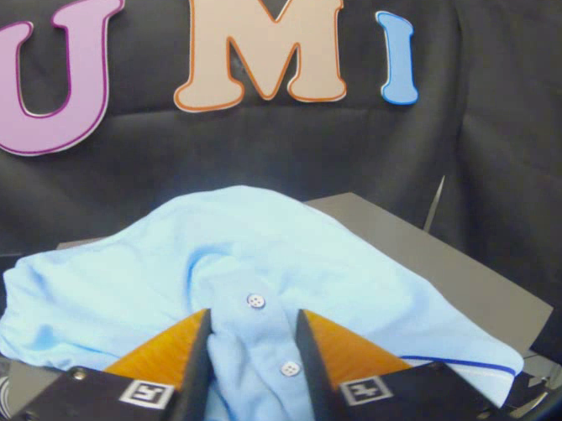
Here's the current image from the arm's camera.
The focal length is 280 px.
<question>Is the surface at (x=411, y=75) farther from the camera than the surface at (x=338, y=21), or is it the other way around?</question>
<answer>The surface at (x=411, y=75) sits farther back.</answer>
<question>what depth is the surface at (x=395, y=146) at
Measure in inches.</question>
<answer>24.4in from the camera.</answer>
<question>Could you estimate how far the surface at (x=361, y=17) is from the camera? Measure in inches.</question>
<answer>Looks like 16.6in.</answer>
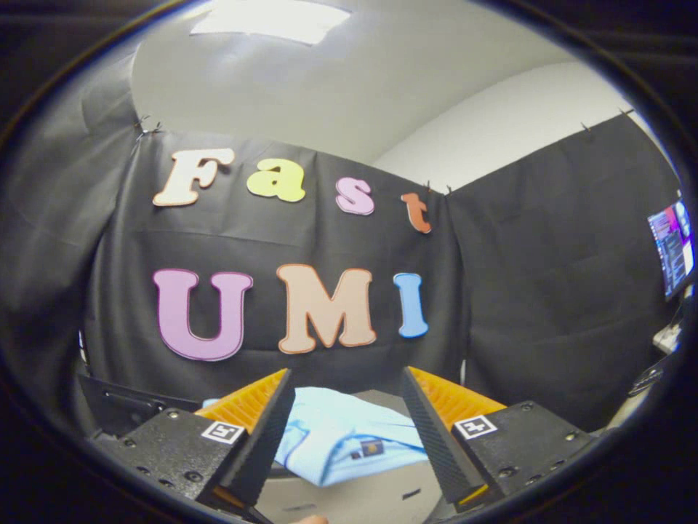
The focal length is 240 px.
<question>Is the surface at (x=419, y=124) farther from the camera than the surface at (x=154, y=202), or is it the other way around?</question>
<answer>The surface at (x=419, y=124) sits farther back.</answer>
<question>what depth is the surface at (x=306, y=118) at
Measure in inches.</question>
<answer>72.0in from the camera.</answer>
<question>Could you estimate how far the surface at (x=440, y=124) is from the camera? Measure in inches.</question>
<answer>Looks like 70.7in.</answer>
